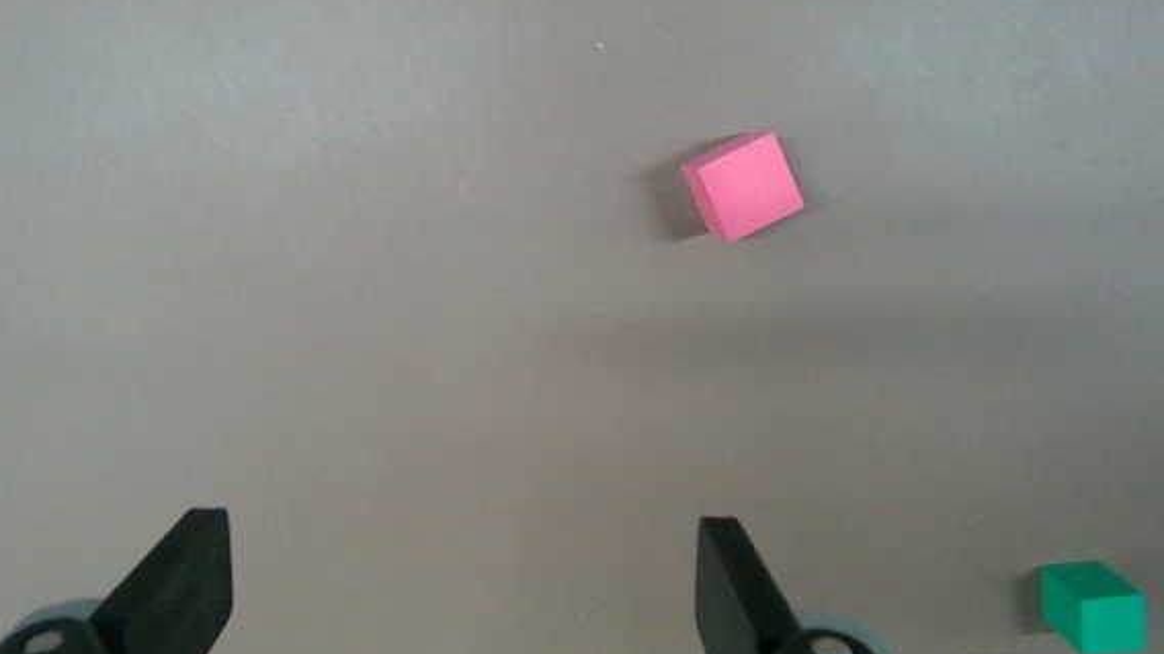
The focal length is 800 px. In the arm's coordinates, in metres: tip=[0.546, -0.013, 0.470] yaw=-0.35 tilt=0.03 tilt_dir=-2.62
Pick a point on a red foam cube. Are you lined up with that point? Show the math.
Red foam cube: at (742, 181)
Going straight down, the gripper lands at: (515, 271)
Gap right in the picture ≈ 0.163 m
Gap up in the picture ≈ 0.069 m
Picture right, in the arm's axes = (cos(yaw), sin(yaw)) = (cos(-0.35), sin(-0.35)) = (0.939, -0.343)
Picture up, in the arm's axes = (-sin(yaw), cos(yaw)) = (0.343, 0.939)
Move = gap right × picture right + gap up × picture up = 0.163 × (0.939, -0.343) + 0.069 × (0.343, 0.939) = (0.177, 0.009) m
Target = tip + move = (0.546, -0.013) + (0.177, 0.009) = (0.723, -0.004) m
Length of the move = √(0.177² + 0.009²) = 0.177 m
Lined up (within 0.02 m)? 0.177 ≥ 0.02, so no
